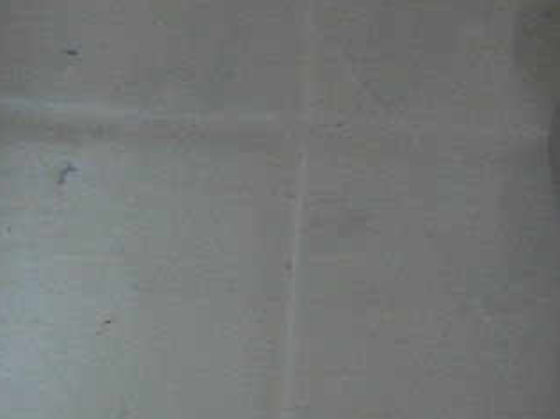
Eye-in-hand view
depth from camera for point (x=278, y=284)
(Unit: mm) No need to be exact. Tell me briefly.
Maybe 433 millimetres.
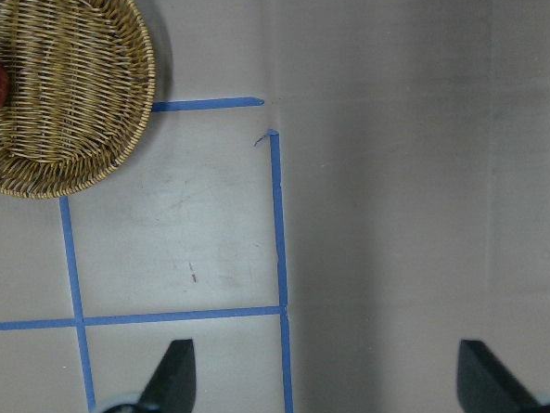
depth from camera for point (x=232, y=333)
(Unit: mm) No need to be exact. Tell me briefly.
Maybe 502 millimetres.
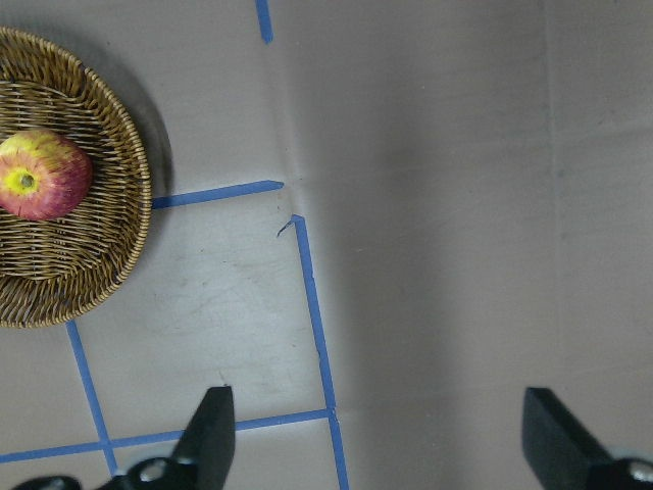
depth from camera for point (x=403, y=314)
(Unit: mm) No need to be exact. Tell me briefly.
Maybe 458 millimetres.
